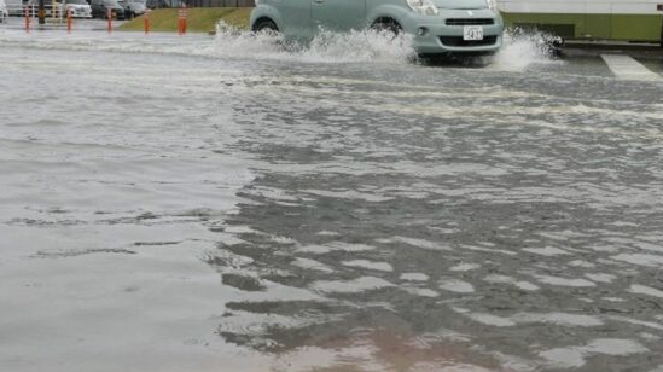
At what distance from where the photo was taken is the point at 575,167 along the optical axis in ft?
23.4

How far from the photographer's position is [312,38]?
18.3 metres

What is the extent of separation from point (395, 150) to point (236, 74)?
7.16m

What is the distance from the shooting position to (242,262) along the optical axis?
14.7 ft

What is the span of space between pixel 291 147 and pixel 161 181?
65.1 inches

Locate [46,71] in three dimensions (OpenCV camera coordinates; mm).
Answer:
(-3357, -1352, 15081)

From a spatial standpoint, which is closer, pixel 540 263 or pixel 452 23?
pixel 540 263

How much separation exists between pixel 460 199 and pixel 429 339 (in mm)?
2527

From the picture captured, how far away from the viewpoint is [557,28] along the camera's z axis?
22.3 metres

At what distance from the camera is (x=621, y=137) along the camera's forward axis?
343 inches

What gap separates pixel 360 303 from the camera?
389 cm

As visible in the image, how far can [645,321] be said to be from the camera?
367 centimetres

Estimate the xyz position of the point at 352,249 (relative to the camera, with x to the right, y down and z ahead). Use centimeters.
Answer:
(8, 24, 476)

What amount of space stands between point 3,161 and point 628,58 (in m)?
15.0

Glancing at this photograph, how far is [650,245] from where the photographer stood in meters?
4.87

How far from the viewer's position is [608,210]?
567 centimetres

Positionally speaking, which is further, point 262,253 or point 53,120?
point 53,120

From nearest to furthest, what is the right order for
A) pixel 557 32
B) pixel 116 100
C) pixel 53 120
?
pixel 53 120 < pixel 116 100 < pixel 557 32

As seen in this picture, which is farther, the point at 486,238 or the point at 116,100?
the point at 116,100

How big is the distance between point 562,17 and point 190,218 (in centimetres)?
1777

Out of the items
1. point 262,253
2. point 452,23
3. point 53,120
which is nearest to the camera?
point 262,253

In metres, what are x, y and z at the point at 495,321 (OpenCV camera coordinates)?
(0.48, 0.40, 3.66)

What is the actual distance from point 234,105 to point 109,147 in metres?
3.09
